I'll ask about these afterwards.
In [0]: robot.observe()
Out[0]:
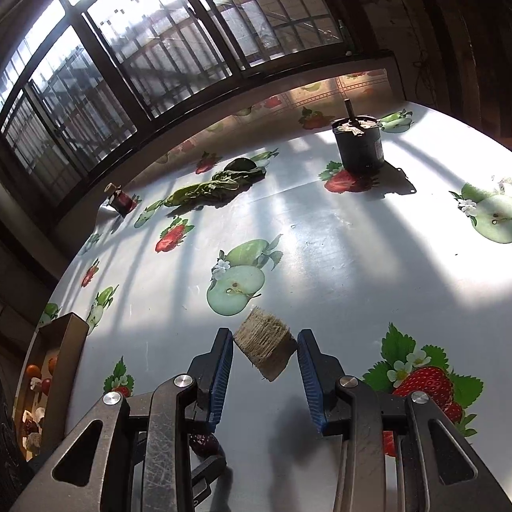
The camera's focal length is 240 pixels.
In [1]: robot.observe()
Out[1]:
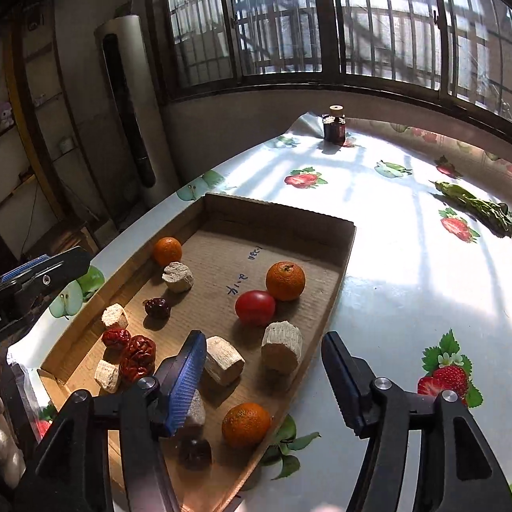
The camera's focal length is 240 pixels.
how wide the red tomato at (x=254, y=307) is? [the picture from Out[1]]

0.033 m.

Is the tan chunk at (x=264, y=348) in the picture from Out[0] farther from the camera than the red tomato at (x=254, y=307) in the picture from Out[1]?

No.

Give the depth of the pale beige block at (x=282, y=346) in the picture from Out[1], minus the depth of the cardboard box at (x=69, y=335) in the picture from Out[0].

-0.101 m.

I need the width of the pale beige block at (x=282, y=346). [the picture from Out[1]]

0.029 m.

